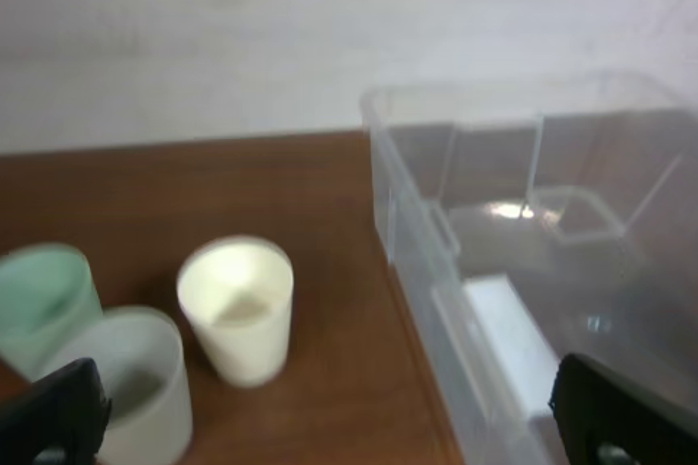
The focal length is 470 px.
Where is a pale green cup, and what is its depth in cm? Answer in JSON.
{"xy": [32, 303], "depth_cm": 34.6}
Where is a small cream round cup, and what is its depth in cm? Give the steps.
Location: (235, 284)
Endpoints: (235, 236), (235, 384)
Size in the image = 384 - 236 = 148 px
True size ≈ 10.6 cm
Depth = focal length · true size / size in the image = 470 · 10.6 / 148 = 33.7 cm
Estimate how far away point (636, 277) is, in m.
0.424
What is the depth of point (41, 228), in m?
0.485
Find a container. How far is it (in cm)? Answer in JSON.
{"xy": [585, 204], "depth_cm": 50.2}
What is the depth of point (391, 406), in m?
0.336
